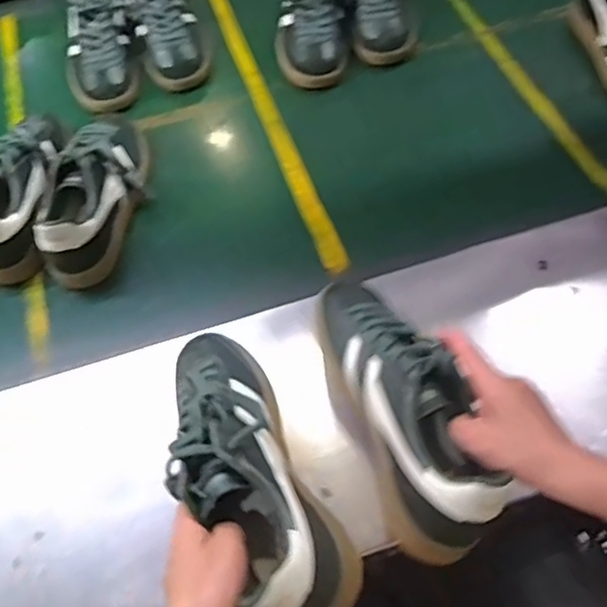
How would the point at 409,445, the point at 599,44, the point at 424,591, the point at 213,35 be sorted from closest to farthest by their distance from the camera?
the point at 409,445 → the point at 424,591 → the point at 599,44 → the point at 213,35

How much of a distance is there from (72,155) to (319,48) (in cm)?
38.0

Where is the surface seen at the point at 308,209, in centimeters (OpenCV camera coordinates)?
(0.6, -11.7, 77.2)

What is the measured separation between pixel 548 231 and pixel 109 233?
507mm

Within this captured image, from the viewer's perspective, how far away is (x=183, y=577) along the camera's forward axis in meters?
0.42

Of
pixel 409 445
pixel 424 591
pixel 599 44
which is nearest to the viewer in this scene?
pixel 409 445

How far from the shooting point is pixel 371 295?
0.60 m

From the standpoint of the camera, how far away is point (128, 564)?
1.806 ft

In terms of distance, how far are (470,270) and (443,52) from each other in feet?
1.27

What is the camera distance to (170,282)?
0.80 m

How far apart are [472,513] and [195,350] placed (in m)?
0.28

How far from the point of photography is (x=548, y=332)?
0.63 m

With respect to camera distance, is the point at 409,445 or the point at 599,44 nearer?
the point at 409,445

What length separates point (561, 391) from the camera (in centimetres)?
61.3

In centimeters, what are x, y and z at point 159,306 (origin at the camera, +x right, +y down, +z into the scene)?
(-18.1, 0.4, 78.0)

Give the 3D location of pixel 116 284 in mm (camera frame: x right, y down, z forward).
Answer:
(-230, -24, 763)

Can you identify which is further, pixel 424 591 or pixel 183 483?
pixel 424 591

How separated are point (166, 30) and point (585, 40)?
1.954 ft

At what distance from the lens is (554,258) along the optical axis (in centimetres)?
67.6

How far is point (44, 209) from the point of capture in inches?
28.19

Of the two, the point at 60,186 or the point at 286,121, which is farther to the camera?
the point at 286,121

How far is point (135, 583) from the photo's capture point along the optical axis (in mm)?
542

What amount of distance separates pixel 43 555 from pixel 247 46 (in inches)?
29.43
